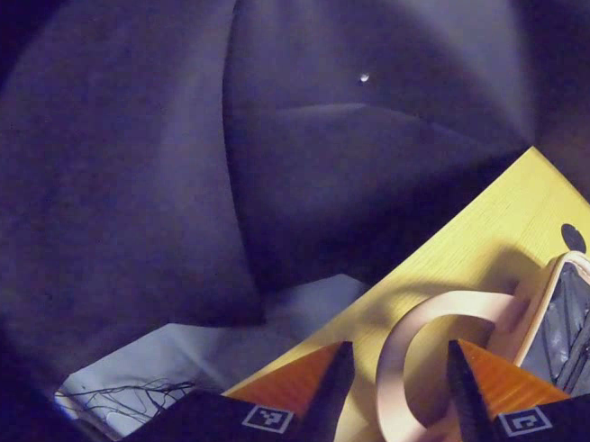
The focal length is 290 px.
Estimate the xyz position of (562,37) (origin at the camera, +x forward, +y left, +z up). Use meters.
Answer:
(0.161, -0.283, 0.262)

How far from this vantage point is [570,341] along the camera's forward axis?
0.126 meters

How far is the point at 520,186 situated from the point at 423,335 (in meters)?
0.275

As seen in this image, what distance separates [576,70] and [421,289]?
359 mm

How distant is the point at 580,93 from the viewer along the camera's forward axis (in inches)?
7.55

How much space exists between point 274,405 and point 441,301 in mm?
134

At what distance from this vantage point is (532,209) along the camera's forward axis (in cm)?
27.3

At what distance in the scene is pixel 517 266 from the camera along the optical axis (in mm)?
229

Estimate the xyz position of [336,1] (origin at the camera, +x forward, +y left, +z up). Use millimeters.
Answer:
(211, -12, 247)

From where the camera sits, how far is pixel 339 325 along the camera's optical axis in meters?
0.196

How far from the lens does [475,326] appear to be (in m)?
0.188

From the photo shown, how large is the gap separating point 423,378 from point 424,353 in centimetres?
2.3

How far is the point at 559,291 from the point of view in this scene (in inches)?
5.73

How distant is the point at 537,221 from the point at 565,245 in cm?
5.8

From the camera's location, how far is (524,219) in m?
0.264

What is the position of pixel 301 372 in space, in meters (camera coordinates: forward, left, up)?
(0.109, 0.003, -0.072)

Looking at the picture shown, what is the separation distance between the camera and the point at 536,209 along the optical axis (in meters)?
0.273
